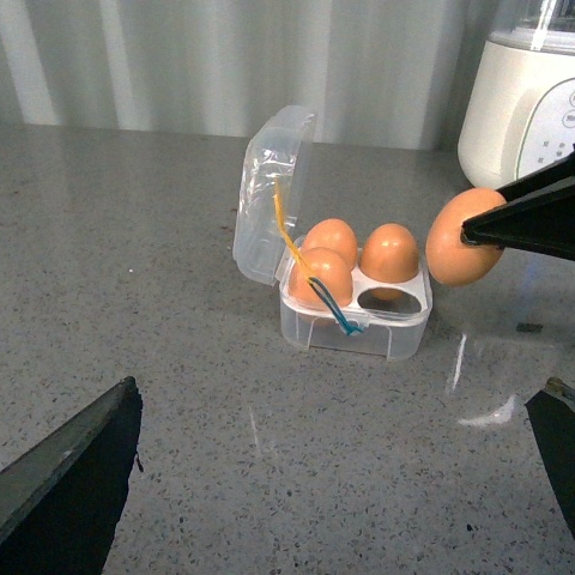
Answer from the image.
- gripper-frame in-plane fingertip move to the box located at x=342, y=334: right by 2 centimeters, down by 10 centimeters
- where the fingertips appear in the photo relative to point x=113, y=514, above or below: above
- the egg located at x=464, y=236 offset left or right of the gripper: right by 9 centimeters
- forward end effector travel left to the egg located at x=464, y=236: 17 centimeters
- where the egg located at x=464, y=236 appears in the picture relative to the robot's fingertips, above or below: above
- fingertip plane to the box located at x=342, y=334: 17 centimeters
